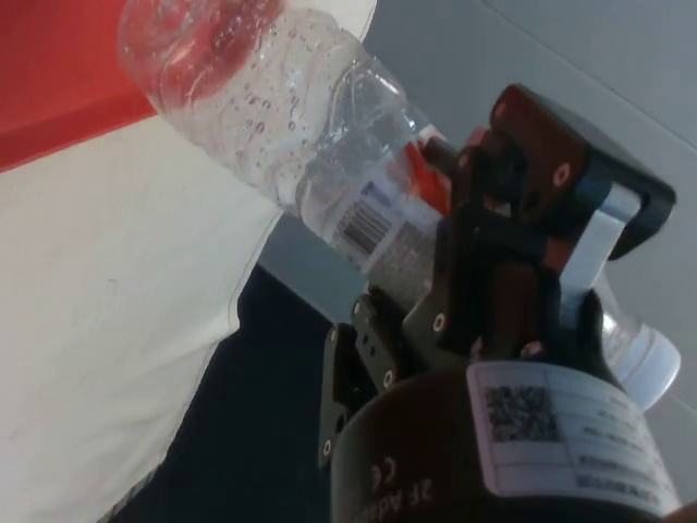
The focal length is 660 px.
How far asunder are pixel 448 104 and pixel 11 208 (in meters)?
0.813

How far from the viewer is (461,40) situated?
994 mm

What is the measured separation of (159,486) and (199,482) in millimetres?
68

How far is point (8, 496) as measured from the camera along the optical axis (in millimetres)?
627

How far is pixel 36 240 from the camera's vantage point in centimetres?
39.5

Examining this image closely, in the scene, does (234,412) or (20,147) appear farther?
(234,412)

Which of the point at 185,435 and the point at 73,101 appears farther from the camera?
the point at 185,435

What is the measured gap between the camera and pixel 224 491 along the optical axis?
114.4cm

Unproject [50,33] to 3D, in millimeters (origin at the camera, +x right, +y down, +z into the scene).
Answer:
(-132, -106, 294)

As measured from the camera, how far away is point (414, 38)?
3.391 ft

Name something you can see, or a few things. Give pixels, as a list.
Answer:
- bottle [327, 185]

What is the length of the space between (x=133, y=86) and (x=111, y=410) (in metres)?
0.457

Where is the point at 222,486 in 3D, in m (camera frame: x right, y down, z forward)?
(-0.219, 0.366, 1.145)

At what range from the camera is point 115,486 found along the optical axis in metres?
0.975

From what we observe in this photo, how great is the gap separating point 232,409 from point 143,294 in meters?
0.620

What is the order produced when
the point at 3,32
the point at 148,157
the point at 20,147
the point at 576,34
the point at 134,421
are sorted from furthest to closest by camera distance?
the point at 576,34 > the point at 134,421 > the point at 148,157 > the point at 20,147 > the point at 3,32

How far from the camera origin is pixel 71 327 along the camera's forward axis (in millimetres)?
511

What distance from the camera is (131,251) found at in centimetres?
51.0
